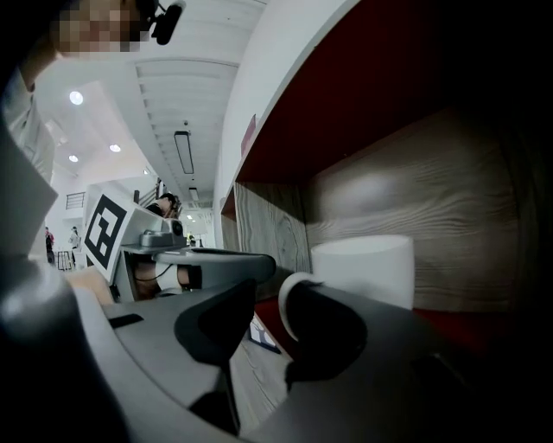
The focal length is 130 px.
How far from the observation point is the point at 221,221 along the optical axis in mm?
476

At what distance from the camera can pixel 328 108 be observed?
82 millimetres

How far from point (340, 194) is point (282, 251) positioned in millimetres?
134

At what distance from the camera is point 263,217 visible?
0.218 metres

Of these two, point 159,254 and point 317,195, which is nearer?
point 159,254

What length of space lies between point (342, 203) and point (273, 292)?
7.19 inches

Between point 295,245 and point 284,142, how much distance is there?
0.576ft

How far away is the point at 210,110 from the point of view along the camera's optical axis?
1349 millimetres

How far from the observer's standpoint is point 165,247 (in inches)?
4.02

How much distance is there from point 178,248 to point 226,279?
0.230ft

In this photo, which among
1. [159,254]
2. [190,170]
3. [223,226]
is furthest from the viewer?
[190,170]

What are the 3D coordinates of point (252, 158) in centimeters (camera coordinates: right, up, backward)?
(-2.7, 7.3, -14.9)

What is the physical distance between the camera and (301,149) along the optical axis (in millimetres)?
140

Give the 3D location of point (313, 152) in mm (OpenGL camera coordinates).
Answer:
(47, 83, -150)

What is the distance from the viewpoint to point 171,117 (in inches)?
48.54

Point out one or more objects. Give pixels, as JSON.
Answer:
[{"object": "cup", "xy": [367, 269]}]

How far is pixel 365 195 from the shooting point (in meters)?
0.149
